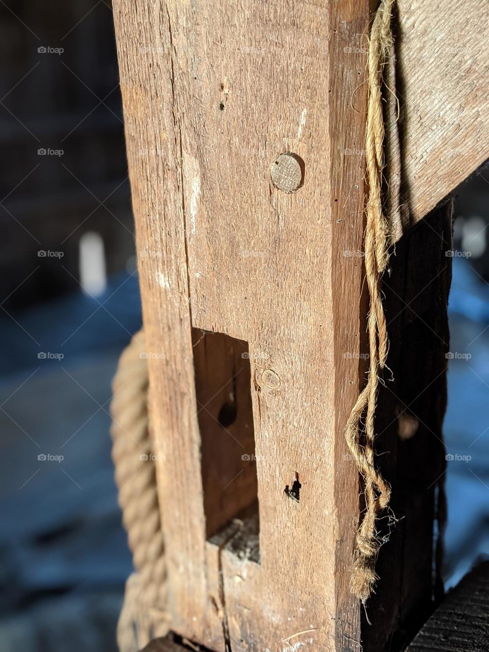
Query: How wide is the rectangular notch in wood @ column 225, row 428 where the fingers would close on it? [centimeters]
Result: 3.4
